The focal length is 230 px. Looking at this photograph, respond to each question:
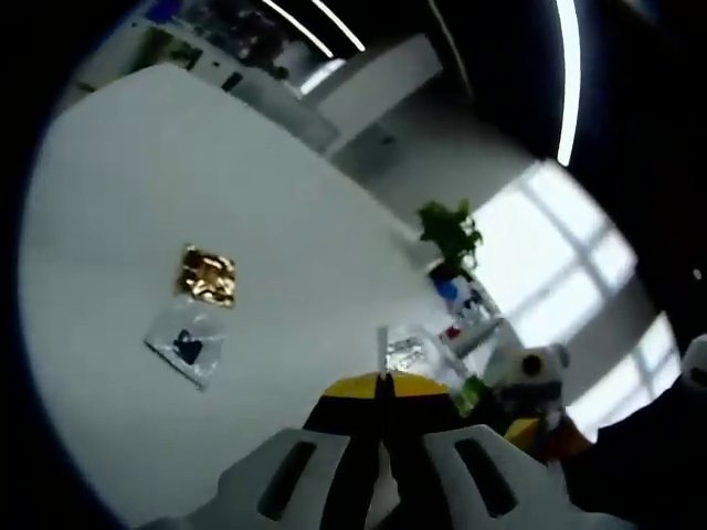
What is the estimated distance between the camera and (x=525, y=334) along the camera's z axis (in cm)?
193.2

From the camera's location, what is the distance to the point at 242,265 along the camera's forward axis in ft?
0.767

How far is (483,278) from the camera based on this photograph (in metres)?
2.209

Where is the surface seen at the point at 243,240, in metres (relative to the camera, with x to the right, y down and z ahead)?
(-0.168, -0.040, 0.260)

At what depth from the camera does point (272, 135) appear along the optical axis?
62.7 cm

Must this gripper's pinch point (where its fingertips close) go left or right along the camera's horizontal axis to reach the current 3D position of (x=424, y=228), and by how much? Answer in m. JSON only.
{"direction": "right", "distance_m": 0.218}

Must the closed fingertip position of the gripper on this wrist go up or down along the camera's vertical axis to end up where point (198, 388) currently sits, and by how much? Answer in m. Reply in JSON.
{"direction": "down", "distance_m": 0.033}

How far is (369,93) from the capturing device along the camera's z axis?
6.798ft

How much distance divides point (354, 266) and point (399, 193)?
2.450 meters

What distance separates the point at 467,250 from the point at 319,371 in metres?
0.992

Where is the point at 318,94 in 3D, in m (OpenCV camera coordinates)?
(-0.654, -1.991, 2.023)

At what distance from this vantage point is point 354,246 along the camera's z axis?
1.826ft

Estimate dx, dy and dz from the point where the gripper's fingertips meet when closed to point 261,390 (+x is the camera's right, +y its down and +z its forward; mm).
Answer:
(-93, 47, 34)

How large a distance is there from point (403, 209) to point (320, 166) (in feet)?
6.345

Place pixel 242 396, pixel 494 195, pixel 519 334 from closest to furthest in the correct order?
1. pixel 242 396
2. pixel 519 334
3. pixel 494 195

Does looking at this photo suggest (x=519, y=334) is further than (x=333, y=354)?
Yes

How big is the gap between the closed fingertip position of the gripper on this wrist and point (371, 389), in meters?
0.034

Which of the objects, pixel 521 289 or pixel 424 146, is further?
pixel 424 146

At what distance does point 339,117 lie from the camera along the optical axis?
2225 millimetres

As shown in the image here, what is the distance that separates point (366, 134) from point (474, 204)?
74.95 inches

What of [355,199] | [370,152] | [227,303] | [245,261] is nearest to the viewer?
[227,303]

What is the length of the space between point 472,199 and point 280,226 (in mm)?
2424

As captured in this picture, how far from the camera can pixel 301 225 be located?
41.0cm

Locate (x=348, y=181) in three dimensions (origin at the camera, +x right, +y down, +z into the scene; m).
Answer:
(-0.136, -0.433, 1.066)

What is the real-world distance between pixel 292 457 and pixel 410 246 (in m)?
1.176

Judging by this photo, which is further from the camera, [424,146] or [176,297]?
[424,146]

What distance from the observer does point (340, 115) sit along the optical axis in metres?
2.201
